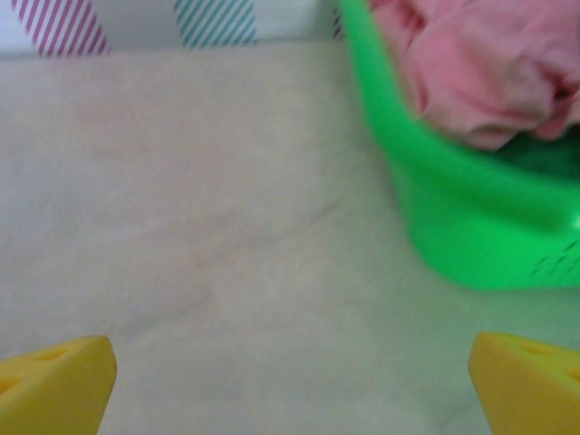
In this picture, how far from the camera is point column 312, row 188?
The distance between the lens and point column 312, row 188 is 23.5 cm.
How far would I have to move to get from point column 312, row 188 to point column 40, row 118 in a straight line?
The estimated distance from point column 40, row 118 to point column 312, row 188 is 25.8 cm.
Which lies at the greater depth: point column 40, row 118 or point column 130, row 354?
Between point column 40, row 118 and point column 130, row 354, the one lying at greater depth is point column 40, row 118.
farther from camera: point column 258, row 347 than point column 126, row 141?
No.
Who's closer to the camera, point column 185, row 221 or point column 232, row 82?
From the camera's viewpoint, the closer of point column 185, row 221 and point column 232, row 82 is point column 185, row 221.
distance from point column 130, row 354 to point column 232, row 82?
The real-world distance between point column 130, row 354 and point column 232, row 82 is approximately 25.6 cm.
Please determine how far apart point column 185, row 221 and point column 258, row 347 are.
From point column 185, row 221 to point column 258, row 347 it is 9.5 cm.
